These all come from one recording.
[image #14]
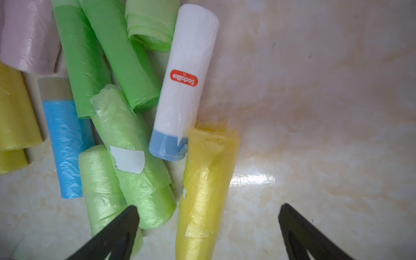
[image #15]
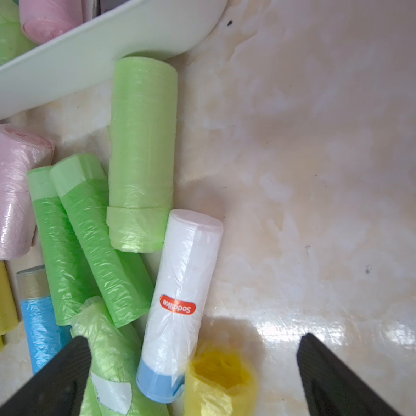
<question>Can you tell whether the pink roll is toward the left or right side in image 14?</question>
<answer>Left.</answer>
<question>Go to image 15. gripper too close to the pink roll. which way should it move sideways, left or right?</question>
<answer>Right.</answer>
